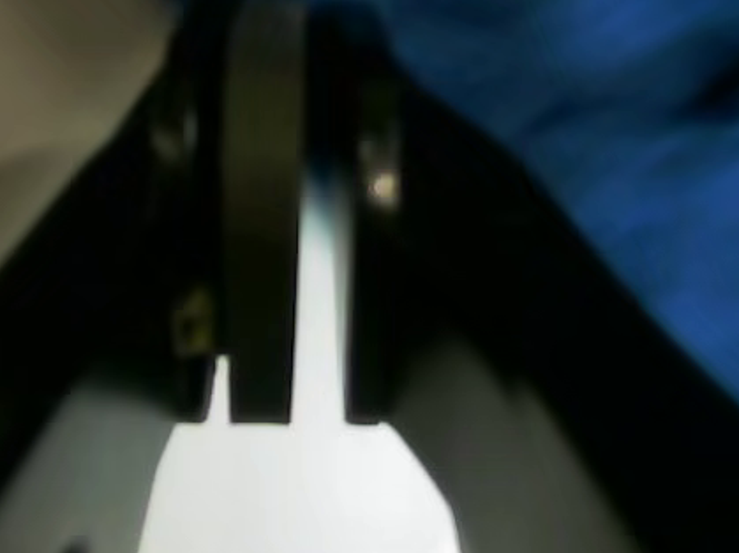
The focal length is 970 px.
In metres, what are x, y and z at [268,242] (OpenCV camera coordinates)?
(-0.010, -0.004, 0.094)

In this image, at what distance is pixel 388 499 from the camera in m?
0.151

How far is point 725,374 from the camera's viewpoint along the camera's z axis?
142 mm

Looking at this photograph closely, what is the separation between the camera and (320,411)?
0.476 feet

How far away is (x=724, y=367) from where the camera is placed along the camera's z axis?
0.141m

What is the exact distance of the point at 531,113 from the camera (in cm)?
12.7

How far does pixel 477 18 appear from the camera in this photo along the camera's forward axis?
0.398 ft

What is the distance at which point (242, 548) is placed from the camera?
6.11 inches

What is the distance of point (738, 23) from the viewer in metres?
0.122

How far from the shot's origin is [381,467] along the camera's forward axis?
0.149 metres
